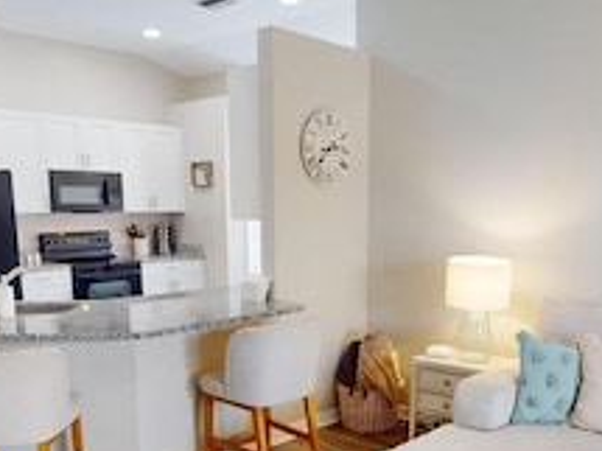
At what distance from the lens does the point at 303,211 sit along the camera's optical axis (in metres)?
3.76

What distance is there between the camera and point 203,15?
5.23 meters

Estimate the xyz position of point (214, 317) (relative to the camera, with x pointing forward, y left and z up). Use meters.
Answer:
(2.92, 0.39, -0.44)

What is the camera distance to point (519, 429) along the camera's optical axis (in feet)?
8.39

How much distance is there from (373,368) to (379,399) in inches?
7.4

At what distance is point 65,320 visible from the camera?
2824 mm

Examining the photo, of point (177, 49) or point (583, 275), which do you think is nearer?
point (583, 275)

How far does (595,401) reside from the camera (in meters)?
2.57

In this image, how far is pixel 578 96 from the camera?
10.7 ft

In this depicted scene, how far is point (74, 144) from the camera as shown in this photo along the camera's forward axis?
6004 mm

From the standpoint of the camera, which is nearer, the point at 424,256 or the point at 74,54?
the point at 424,256

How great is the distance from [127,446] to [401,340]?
5.88 ft

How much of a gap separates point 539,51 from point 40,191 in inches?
164

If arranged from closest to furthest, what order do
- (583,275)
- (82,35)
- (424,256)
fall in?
1. (583,275)
2. (424,256)
3. (82,35)

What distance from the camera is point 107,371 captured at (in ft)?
9.63

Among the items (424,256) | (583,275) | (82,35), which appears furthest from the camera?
(82,35)

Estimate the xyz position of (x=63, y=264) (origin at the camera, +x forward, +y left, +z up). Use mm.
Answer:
(5846, 2095, -396)

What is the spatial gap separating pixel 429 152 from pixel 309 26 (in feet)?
7.21

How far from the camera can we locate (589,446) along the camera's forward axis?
7.79 feet

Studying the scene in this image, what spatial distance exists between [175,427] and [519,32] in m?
2.64

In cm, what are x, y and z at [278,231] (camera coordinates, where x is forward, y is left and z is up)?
(363, 12, -6)

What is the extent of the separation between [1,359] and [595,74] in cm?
288
